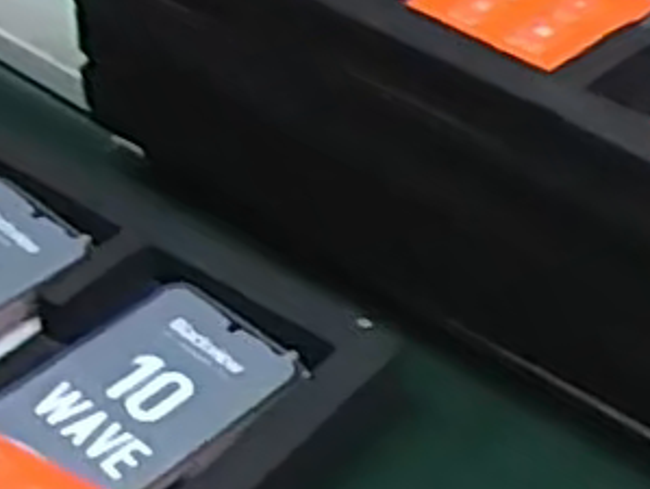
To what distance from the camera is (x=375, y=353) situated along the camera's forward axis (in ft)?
1.76

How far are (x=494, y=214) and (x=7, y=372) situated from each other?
201 mm

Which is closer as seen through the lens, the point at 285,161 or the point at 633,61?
the point at 633,61

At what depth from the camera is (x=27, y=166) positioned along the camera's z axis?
24.88 inches

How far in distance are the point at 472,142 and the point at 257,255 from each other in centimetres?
13.4

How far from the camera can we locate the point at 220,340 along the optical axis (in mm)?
549

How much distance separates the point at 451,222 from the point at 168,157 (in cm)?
16.7

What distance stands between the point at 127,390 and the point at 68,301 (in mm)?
56

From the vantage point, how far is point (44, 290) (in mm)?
568

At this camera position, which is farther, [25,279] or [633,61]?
[25,279]

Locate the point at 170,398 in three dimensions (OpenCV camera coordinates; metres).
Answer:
(-0.058, 0.058, 0.531)

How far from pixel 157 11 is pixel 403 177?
0.426 feet

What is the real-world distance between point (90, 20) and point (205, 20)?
79 mm

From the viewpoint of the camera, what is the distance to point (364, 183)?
55.1 cm

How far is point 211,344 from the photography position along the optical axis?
54.8cm

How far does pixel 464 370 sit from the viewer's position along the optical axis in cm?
57.3

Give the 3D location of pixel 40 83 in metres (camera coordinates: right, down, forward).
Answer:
(-0.144, -0.082, 0.714)

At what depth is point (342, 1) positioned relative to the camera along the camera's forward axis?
1.666 ft

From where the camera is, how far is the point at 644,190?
1.450 ft

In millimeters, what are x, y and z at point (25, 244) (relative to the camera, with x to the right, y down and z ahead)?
(-126, 0, 596)
